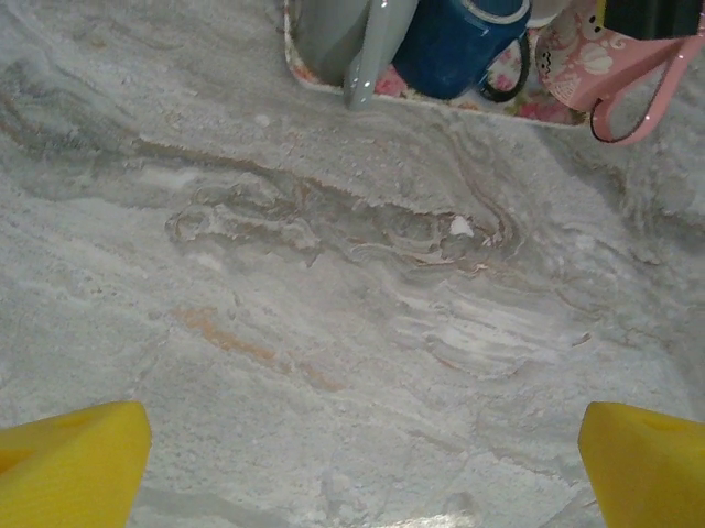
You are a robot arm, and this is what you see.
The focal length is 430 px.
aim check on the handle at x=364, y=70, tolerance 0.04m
No.
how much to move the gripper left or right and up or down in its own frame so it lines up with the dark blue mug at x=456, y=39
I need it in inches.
2.7 to the right; 3.4 up
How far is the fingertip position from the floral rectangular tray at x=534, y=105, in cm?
41.0
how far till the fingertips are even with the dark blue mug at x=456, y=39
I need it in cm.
28.8
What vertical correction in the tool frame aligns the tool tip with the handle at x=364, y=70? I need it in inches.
2.5 up
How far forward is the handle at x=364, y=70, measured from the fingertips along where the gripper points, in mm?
260
